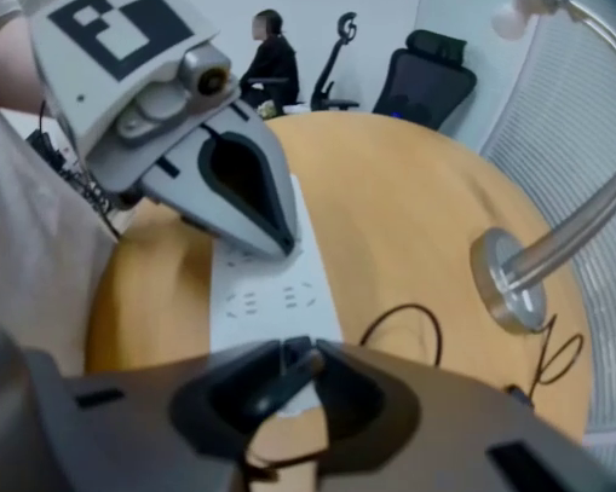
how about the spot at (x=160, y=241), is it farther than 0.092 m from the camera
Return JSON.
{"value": true}
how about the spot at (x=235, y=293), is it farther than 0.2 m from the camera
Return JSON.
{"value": false}
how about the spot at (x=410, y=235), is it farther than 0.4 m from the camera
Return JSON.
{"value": false}
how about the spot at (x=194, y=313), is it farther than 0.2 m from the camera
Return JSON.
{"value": false}
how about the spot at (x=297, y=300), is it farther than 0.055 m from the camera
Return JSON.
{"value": true}
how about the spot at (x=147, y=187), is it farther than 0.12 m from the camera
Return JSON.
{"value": false}
